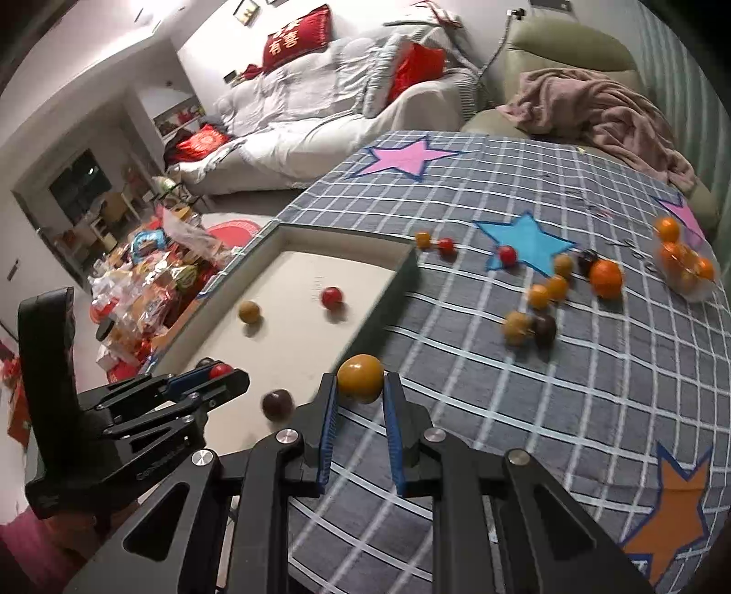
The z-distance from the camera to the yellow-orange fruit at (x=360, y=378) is 11.4 centimetres.
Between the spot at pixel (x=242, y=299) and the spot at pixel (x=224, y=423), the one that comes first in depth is the spot at pixel (x=224, y=423).
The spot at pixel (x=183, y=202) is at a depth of 208.7 centimetres.
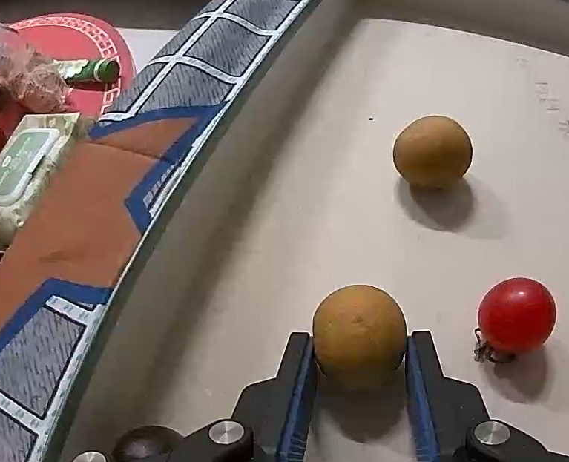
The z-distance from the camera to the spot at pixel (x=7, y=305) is 15.2 centimetres.
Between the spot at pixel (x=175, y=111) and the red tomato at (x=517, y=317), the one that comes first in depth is the red tomato at (x=517, y=317).
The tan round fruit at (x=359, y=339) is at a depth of 10.6 centimetres.
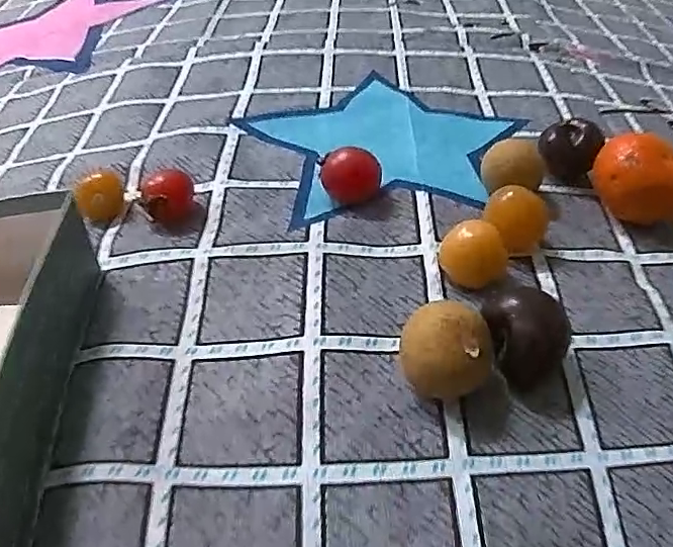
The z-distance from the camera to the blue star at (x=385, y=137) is 27.1 centimetres.
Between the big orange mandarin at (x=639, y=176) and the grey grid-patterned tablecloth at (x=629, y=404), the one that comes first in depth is the grey grid-patterned tablecloth.
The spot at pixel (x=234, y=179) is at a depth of 25.0 centimetres.
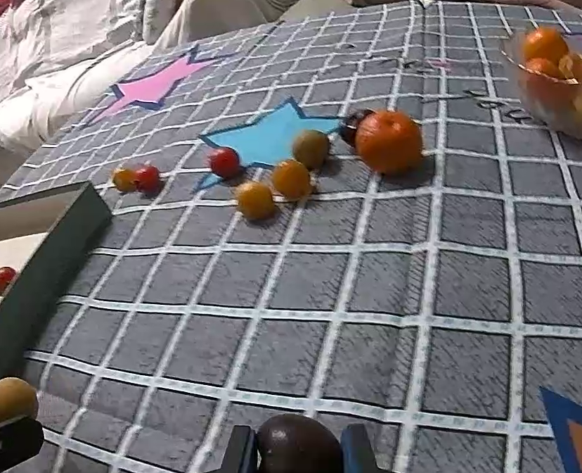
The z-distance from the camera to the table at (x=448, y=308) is 17.2 centimetres.
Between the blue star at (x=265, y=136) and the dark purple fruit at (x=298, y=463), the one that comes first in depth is the dark purple fruit.
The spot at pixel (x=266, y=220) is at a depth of 25.1 centimetres.
